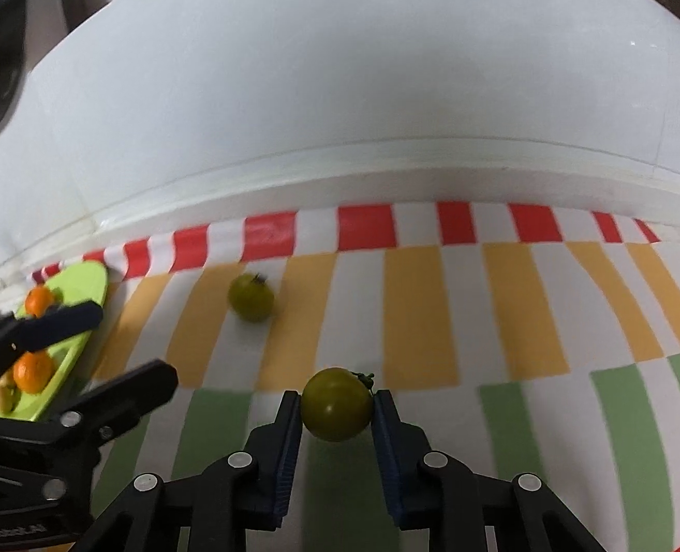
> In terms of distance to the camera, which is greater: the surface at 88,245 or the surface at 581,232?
the surface at 88,245
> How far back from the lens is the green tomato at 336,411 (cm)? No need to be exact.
approximately 10 centimetres
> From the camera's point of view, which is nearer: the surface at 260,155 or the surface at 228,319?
the surface at 228,319
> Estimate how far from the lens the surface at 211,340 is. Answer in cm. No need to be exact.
approximately 18 centimetres
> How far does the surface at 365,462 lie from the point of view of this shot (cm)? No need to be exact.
approximately 12 centimetres
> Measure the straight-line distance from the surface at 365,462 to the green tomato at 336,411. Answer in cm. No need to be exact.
approximately 4 centimetres
